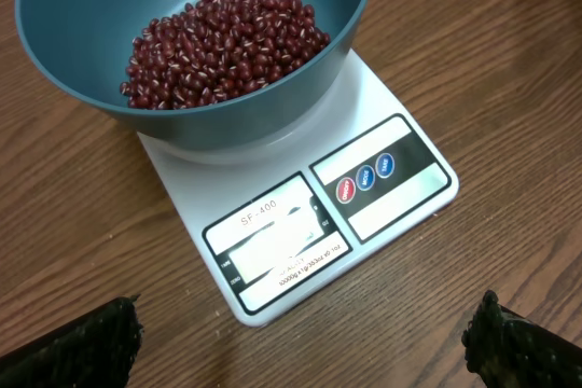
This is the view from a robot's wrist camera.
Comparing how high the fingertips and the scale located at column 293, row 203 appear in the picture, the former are lower.
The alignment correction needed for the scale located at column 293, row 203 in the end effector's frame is 9 millimeters left and 22 millimeters down.
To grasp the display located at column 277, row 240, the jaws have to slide left.
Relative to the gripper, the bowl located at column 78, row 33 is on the left.
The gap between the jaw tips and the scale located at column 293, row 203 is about 113 millimeters.
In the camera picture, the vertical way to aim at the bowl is up.
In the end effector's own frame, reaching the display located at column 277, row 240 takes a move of 18 millimeters left, 38 millimeters down and 96 millimeters forward.
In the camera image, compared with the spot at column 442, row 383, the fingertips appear higher.
